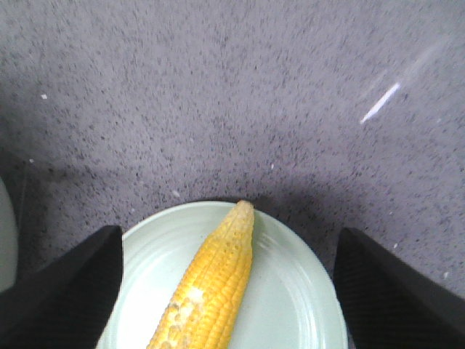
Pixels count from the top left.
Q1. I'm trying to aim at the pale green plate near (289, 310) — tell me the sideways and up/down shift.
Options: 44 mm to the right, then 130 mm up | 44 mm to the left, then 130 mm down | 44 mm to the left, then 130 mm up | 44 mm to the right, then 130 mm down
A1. 44 mm to the right, then 130 mm down

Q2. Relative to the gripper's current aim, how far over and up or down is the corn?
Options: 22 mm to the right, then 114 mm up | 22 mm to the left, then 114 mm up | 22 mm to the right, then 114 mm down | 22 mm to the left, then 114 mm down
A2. 22 mm to the left, then 114 mm down

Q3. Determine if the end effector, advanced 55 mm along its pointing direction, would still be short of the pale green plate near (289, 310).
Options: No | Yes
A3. Yes

